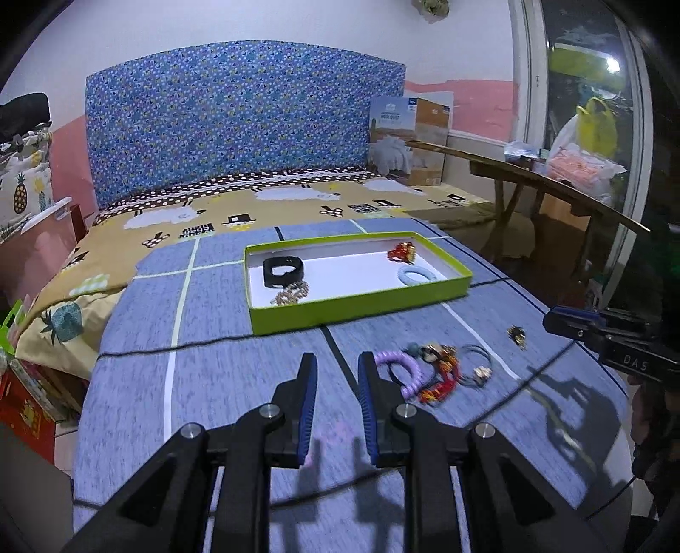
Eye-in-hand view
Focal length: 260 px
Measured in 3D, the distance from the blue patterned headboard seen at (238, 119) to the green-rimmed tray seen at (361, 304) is 1361 mm.
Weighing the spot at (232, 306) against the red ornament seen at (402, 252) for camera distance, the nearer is the spot at (232, 306).
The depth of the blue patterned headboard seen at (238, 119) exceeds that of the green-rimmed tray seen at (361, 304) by 828 mm.
